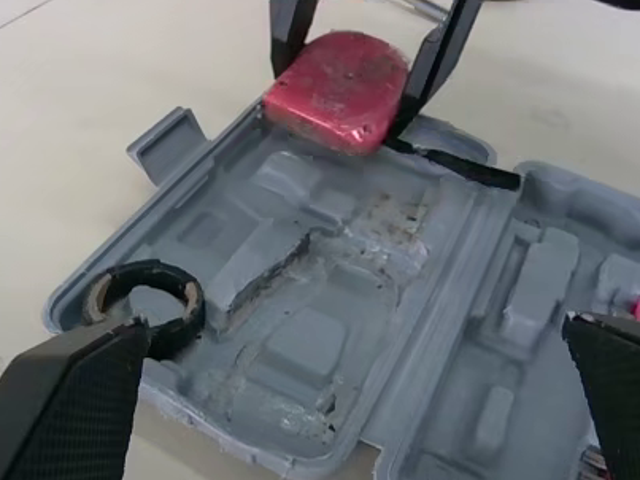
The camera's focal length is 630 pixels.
Q: What distance is the surface at column 537, row 139 from the camera at?
A: 360mm.
Q: Which of the surface at column 315, row 118 and the surface at column 556, row 447 is the camera farther from?
A: The surface at column 315, row 118.
Q: How far is the surface at column 15, row 178 from where the picture was taken?
A: 294mm.
Q: For this image, determine the depth of the surface at column 623, row 216.
A: 295mm.
Q: What is the true 3D distance from the surface at column 48, row 126 to the surface at column 15, row 178?
A: 43mm.
Q: How far does the surface at column 537, row 139 sit from the surface at column 623, row 216?
A: 82mm.
Q: Tell me the distance from the camera to the surface at column 48, row 126.
A: 325mm.
Q: Measure the straight-line distance from the surface at column 320, row 80 to the surface at column 315, row 118.
A: 23mm.
